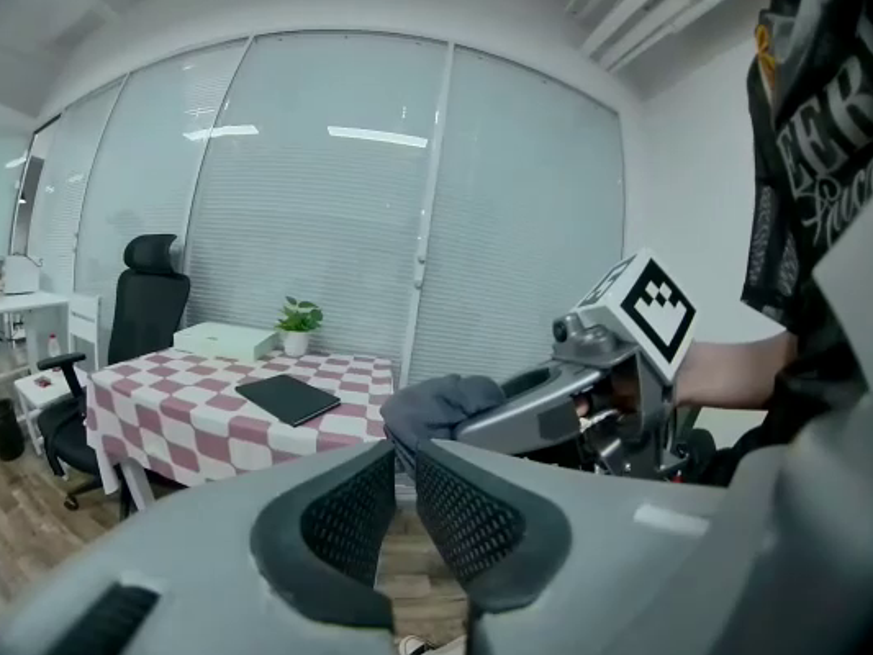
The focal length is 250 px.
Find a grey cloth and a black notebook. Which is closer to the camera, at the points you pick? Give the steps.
Grey cloth: at (431, 408), depth ≈ 14.9 cm
Black notebook: at (285, 397), depth ≈ 52.8 cm
Compare the depths: 14.9 < 52.8
Answer: grey cloth
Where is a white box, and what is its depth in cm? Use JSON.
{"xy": [205, 339], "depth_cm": 69.3}
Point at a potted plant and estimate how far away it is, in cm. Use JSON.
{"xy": [300, 318], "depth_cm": 87.8}
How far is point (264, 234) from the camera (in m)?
0.947
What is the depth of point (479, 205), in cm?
100.2
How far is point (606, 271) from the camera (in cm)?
110.3
